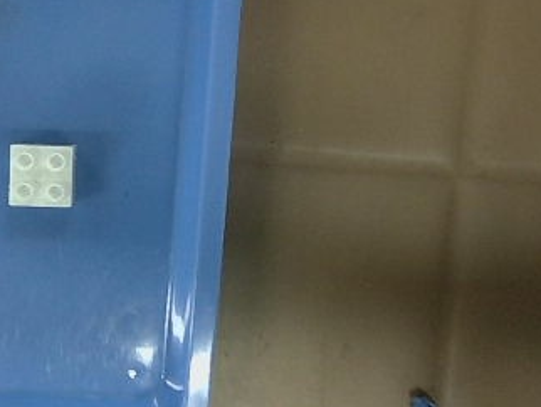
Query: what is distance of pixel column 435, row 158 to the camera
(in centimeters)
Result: 45.4
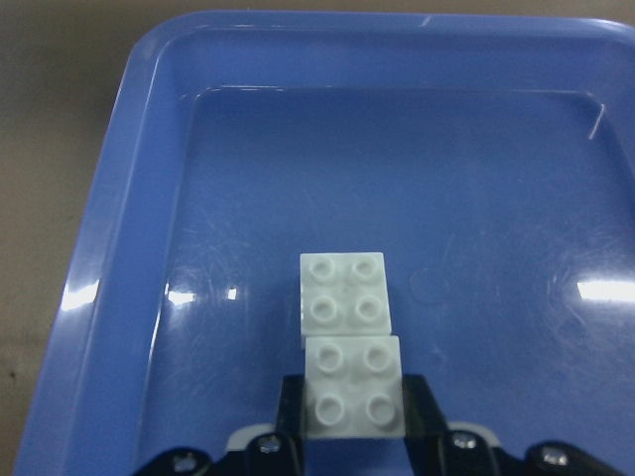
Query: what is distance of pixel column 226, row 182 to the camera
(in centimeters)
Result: 21.7
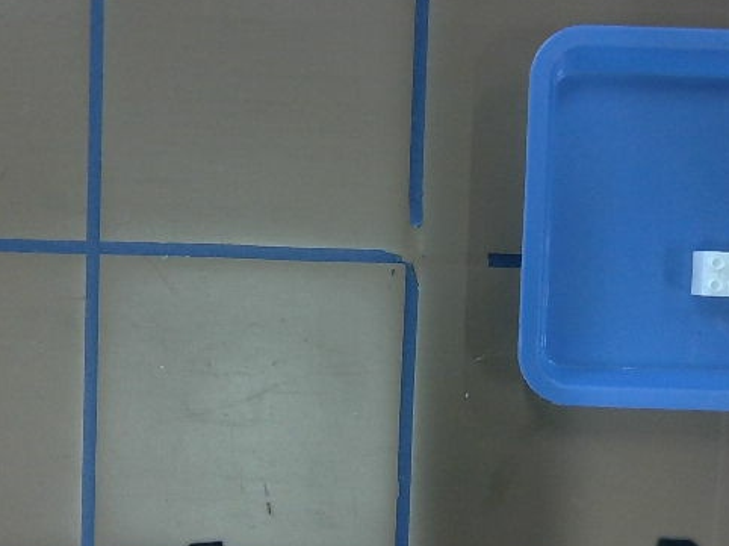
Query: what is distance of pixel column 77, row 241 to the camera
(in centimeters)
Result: 53.9
